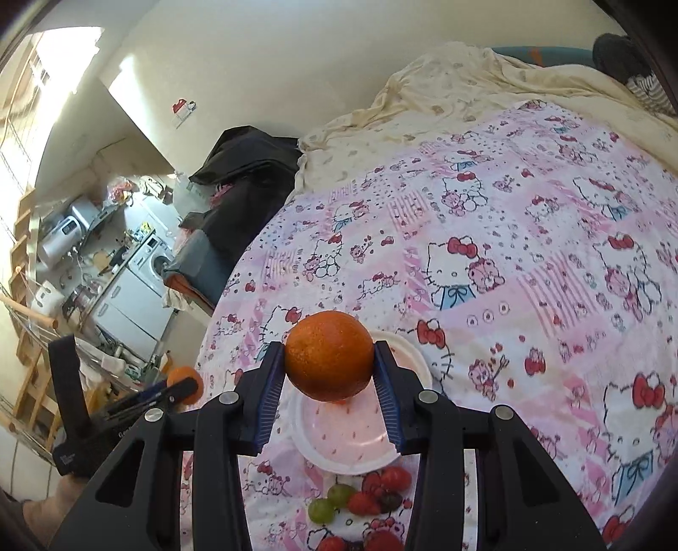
- How much further from the camera does the spot at (158, 301) appear to be than the spot at (366, 391) (inches)?
- around 81.5 in
- Give the depth of the spot at (301, 218) relative to the camera. I need it in inches.
- around 30.2 in
- How far does the spot at (301, 218) sit from the spot at (551, 317) (inches)?
- around 27.1 in
- Find out if the spot at (204, 355) is farther than 35 in from the camera
Write 1 for yes and 0 for no.
- 0
- How far does the camera sit from the spot at (551, 317) (inches)?
- around 8.4 in
- Taking depth into account, what's the distance between the spot at (158, 301) and the spot at (373, 392) (inches)?
- around 110.9 in
